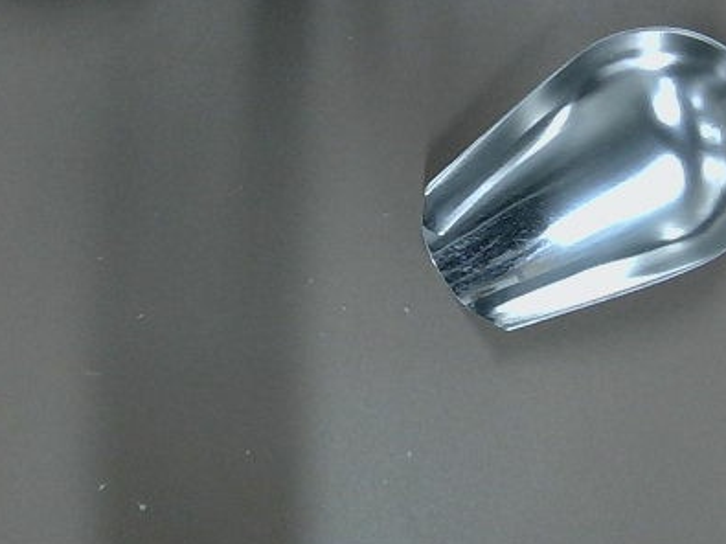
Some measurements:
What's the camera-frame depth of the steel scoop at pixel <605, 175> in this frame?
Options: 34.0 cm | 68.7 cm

34.0 cm

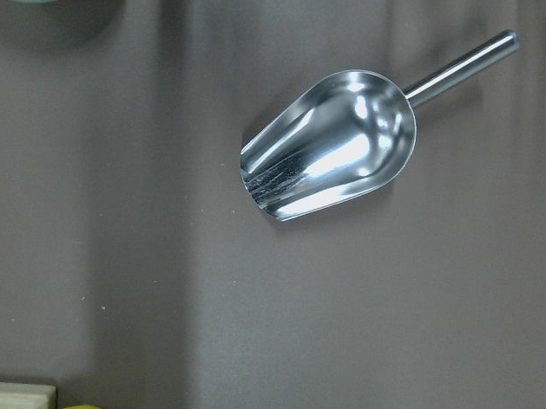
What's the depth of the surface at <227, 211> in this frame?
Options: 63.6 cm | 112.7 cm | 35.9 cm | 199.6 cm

35.9 cm

